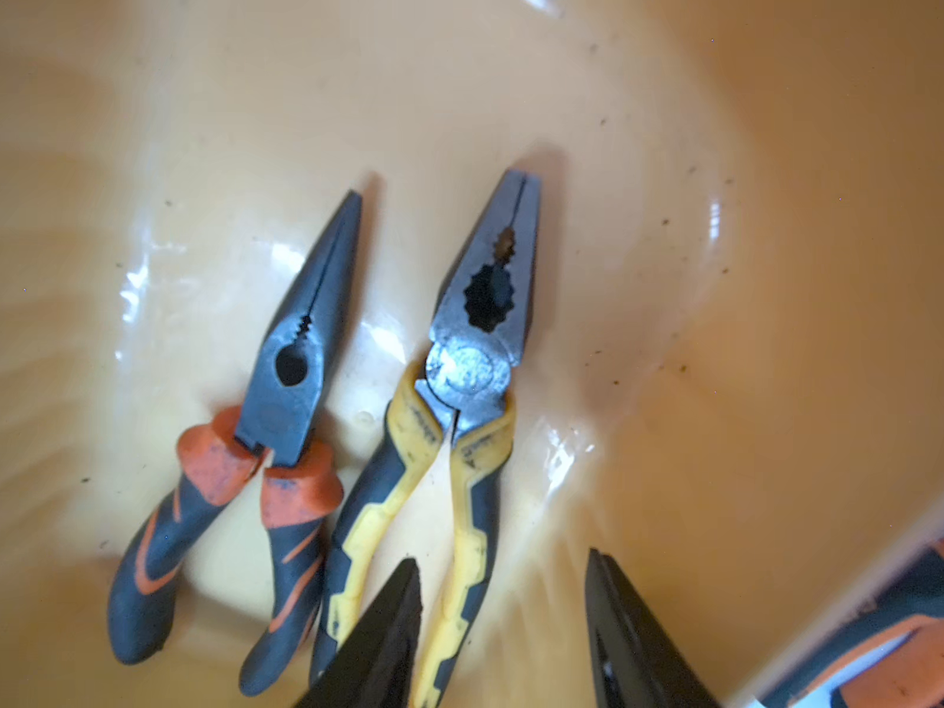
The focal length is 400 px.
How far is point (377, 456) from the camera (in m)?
0.105
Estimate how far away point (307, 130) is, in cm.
9.2
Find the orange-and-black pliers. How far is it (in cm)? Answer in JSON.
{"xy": [223, 448], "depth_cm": 10.4}
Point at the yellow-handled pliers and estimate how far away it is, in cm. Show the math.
Location: (452, 399)
Opposite edges: (385, 417), (511, 451)
Apparent span = √((511 - 385)² + (451 - 417)²) = 131 px
Real span ≈ 3.3 cm
Depth = focal length · real span / apparent span = 400 · 3.3 / 131 = 10.1 cm
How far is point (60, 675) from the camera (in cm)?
12.1
